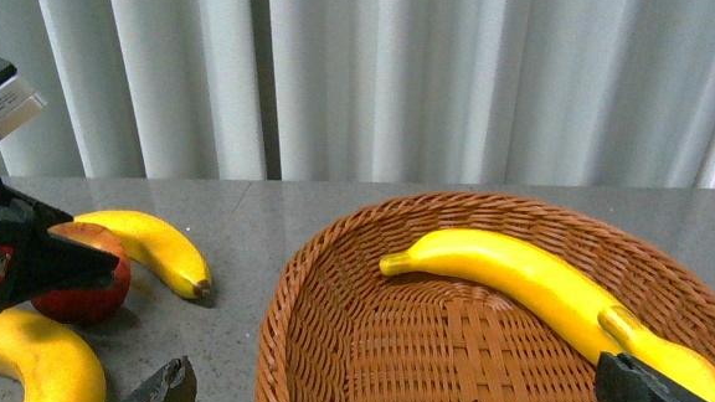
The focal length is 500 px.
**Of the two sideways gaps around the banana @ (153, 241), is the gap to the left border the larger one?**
No.

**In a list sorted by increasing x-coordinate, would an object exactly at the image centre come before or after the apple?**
After.

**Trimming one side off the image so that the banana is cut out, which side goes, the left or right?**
Left.

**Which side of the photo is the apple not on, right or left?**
Right.

